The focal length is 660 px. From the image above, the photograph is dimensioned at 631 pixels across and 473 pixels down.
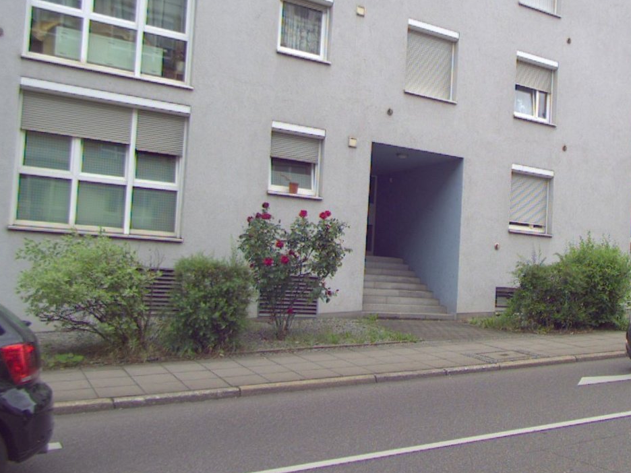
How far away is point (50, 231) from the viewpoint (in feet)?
38.3

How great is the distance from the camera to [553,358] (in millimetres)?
10079

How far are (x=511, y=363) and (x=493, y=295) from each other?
666 centimetres

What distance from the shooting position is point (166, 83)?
1250 cm

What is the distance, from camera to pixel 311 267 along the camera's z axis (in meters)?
13.6

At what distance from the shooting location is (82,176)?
12.1m

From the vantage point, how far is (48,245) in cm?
1003

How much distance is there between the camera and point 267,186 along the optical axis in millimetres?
13337

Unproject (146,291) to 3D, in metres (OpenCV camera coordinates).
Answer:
(-3.01, 0.95, 12.34)

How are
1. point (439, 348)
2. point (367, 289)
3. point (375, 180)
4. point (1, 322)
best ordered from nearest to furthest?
1. point (1, 322)
2. point (439, 348)
3. point (367, 289)
4. point (375, 180)

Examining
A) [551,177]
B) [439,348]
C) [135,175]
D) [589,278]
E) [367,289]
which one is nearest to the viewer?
[439,348]

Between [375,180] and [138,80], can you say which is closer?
[138,80]

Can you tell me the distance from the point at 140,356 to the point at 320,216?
5366 millimetres

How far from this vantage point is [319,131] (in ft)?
45.2

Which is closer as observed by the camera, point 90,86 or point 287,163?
point 90,86

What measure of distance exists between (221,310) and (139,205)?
3.37 m

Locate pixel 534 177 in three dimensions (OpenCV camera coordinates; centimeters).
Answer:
(559, -146, 1649)

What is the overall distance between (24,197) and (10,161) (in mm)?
598

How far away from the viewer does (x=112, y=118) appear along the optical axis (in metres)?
12.3

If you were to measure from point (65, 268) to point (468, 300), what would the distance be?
925 centimetres

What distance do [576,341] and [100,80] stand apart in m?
9.48

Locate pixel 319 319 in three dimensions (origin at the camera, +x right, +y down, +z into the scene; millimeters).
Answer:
(88, 1566, 13006)

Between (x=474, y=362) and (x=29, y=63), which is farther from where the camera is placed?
(x=29, y=63)
